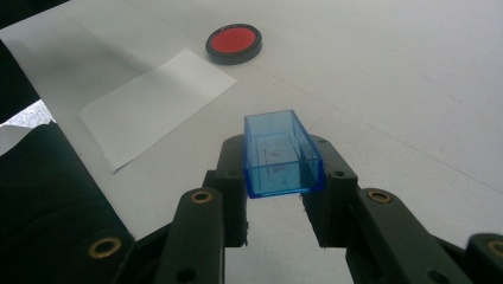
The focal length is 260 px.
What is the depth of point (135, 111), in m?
0.278
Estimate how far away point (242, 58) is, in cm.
29.6
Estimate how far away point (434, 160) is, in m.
0.195
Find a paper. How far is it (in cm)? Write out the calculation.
Pixel: (129, 118)
Edges: (96, 141), (210, 64)
Span in the image = √((210 − 96)² + (141 − 64)²) = 138 px
Physical span ≈ 15.0 cm
Distance = focal length × physical span / span in the image = 260 × 15.0 / 138 = 28.3 cm
